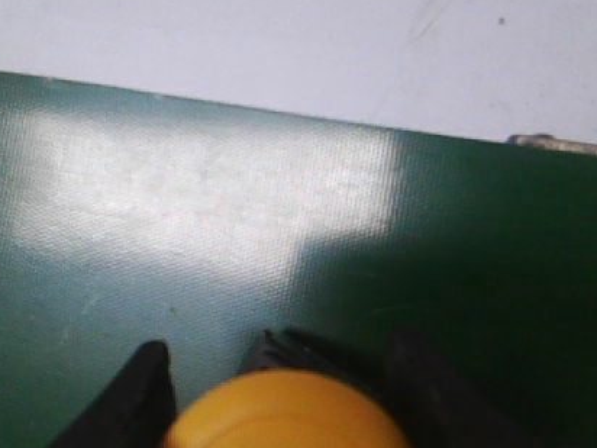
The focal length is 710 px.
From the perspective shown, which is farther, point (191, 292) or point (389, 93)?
point (389, 93)

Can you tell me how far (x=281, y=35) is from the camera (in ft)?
0.81

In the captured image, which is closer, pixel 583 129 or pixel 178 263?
pixel 178 263

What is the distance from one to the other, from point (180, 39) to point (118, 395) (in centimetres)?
18.1

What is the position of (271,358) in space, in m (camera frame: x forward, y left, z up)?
(0.151, 0.006, -0.028)

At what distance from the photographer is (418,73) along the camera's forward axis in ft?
0.79

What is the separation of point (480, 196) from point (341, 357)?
0.05 meters

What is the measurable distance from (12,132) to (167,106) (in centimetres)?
4.1

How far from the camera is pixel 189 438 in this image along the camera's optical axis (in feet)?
0.30

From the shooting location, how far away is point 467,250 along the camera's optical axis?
16.5cm

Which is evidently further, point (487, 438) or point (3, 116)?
point (3, 116)

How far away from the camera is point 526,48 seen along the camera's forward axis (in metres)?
0.24

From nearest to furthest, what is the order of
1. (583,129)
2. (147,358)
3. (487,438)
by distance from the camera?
(487,438), (147,358), (583,129)

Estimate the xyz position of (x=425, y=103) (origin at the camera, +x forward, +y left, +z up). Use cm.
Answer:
(24.0, -4.3, 4.0)

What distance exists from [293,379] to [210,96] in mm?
167

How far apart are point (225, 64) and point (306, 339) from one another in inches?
4.70

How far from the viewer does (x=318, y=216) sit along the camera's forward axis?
16.9 cm

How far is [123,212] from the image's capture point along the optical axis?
0.17 meters

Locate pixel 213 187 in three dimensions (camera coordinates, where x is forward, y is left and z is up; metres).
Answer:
(0.172, 0.021, 0.009)

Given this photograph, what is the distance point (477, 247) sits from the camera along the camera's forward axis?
0.17 m

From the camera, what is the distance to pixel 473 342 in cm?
16.3

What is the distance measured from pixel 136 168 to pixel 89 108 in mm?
20

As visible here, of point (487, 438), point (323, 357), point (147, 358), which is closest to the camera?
point (487, 438)
